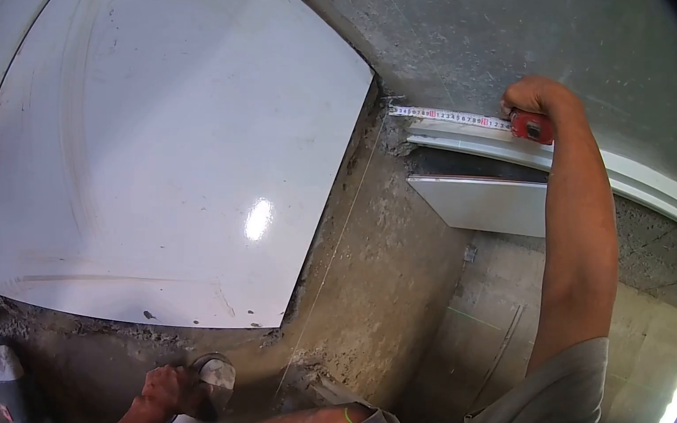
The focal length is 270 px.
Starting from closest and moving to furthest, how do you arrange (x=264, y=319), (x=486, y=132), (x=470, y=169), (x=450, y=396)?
(x=264, y=319), (x=486, y=132), (x=470, y=169), (x=450, y=396)

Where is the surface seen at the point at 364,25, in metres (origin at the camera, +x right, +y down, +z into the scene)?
(0.046, -0.286, 0.348)

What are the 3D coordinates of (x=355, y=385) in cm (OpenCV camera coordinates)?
(7.4, 64.7, 87.0)

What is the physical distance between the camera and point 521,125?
317mm

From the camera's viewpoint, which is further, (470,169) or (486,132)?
(470,169)

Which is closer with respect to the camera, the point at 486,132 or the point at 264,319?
the point at 264,319

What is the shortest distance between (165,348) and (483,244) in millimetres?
1655

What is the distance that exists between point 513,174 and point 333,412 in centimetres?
69.4

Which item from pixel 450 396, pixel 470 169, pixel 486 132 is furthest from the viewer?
pixel 450 396

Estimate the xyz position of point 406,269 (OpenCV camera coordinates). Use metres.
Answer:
(0.236, 0.196, 0.898)

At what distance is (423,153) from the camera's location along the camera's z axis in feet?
2.52

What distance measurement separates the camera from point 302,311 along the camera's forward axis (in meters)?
0.54

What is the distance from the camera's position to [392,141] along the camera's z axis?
61.8 cm

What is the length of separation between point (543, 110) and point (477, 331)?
4.920 feet

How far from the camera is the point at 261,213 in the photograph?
36.0 centimetres

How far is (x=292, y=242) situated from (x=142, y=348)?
30.0 centimetres

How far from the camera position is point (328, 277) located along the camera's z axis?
588mm

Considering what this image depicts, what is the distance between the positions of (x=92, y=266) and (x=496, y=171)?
85.7cm

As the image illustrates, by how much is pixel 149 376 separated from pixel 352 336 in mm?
571

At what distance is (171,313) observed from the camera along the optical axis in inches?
11.22

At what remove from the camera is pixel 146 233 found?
0.25 metres

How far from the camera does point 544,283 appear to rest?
0.20 meters
